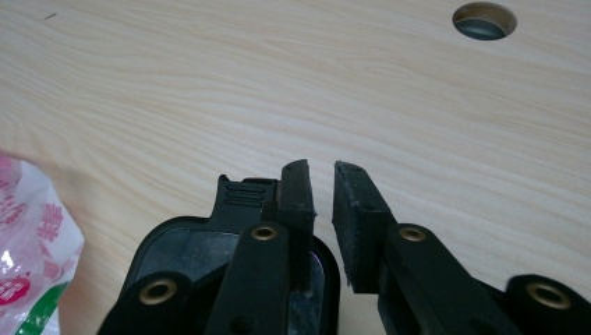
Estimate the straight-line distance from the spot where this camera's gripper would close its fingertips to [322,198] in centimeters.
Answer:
9.0

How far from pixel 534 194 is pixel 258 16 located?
0.276 metres

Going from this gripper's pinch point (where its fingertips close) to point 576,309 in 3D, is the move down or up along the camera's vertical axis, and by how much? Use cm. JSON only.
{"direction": "down", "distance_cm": 1.8}

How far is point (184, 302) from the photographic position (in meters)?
0.055

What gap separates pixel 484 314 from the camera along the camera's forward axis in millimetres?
48

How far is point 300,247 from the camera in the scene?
0.250 feet

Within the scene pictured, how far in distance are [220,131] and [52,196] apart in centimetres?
12.2

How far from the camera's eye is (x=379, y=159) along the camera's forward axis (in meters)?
0.209

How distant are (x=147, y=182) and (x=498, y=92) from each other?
0.269m

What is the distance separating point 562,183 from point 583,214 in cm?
2.0

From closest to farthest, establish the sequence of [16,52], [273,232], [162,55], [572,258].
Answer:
[273,232]
[572,258]
[162,55]
[16,52]

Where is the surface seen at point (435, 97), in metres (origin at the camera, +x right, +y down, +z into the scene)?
(0.106, -0.053, 0.228)

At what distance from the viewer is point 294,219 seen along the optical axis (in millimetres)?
76

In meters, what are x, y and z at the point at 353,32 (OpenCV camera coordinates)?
(0.053, -0.121, 0.273)

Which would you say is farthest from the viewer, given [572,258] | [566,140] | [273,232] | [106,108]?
[106,108]

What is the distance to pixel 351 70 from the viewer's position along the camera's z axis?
0.825 ft

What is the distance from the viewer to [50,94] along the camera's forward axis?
0.955ft

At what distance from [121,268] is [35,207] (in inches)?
2.67

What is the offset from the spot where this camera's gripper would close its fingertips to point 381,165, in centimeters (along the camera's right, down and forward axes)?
(5.0, -0.8, 9.4)

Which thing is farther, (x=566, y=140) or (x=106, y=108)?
(x=106, y=108)

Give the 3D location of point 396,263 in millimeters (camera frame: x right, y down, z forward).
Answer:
(22, 20, 64)

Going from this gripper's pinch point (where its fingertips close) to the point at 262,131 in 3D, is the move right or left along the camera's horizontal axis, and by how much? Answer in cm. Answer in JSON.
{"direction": "left", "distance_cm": 3.4}

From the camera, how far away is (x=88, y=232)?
0.214 meters

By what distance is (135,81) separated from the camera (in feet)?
0.926

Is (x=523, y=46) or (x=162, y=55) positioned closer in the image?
(x=523, y=46)

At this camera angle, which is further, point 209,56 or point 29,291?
point 209,56

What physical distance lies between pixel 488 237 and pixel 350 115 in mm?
121
